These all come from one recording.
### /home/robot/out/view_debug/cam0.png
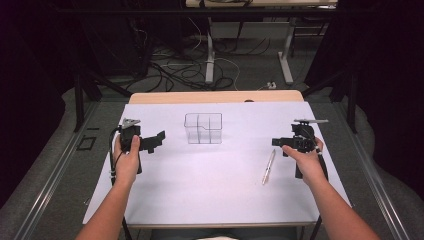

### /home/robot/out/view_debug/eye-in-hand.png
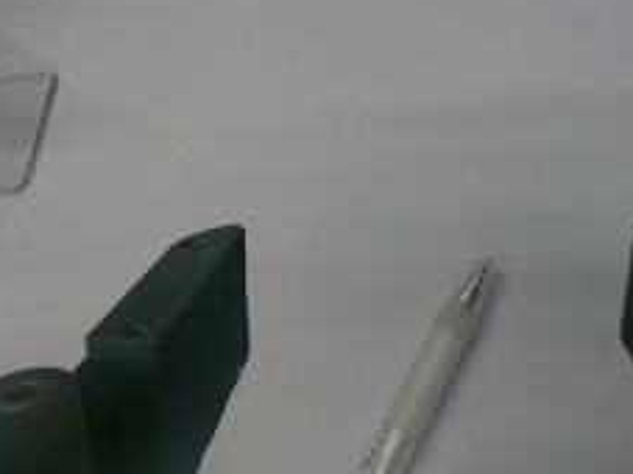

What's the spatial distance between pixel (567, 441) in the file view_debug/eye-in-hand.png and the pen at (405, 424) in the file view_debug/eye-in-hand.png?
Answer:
4.3cm
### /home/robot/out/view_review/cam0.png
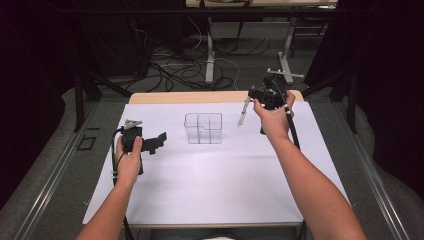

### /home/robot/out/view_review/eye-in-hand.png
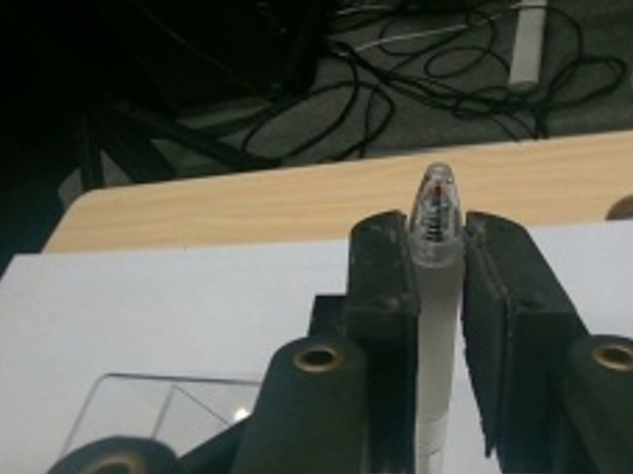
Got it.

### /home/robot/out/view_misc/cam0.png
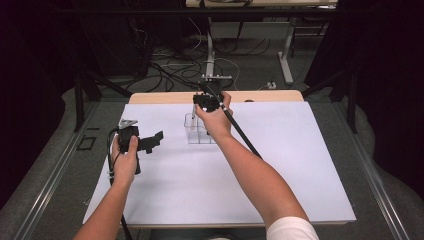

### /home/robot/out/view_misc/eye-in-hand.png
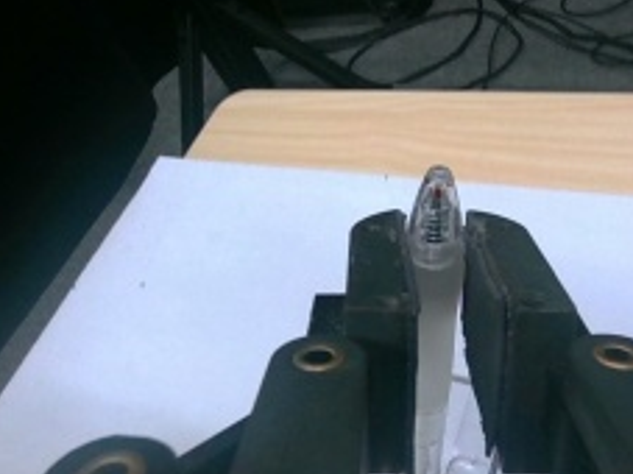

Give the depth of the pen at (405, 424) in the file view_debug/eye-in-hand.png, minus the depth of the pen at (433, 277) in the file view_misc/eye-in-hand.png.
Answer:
7.4cm
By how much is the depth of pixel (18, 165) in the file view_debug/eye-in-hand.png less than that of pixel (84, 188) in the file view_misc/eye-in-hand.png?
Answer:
105.6cm
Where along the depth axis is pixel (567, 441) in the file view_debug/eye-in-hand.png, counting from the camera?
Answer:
15.6cm
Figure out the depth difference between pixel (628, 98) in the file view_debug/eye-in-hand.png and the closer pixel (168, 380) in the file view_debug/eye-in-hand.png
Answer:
10.3cm
